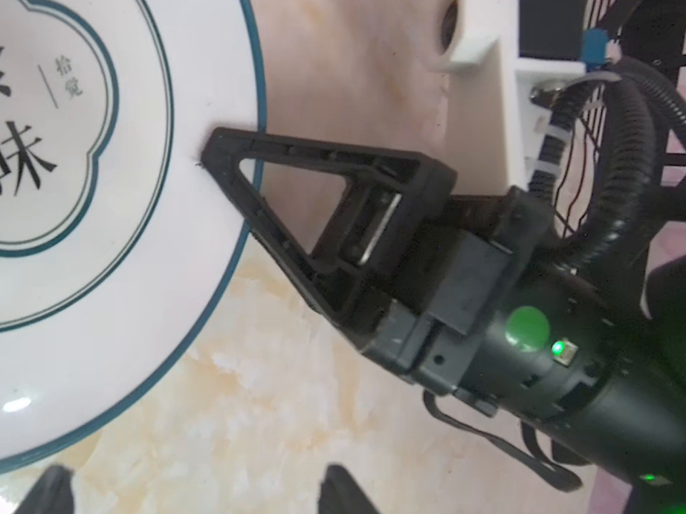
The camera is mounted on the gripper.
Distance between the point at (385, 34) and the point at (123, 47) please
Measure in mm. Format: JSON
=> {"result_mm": 179}
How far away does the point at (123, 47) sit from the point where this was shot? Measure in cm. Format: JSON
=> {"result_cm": 15.8}
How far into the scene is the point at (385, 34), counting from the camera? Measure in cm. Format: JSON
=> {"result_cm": 29.9}
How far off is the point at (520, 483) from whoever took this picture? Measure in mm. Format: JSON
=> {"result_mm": 582}
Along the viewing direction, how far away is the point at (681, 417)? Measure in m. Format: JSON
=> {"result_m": 0.218}
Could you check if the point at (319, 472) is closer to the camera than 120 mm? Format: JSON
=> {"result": false}
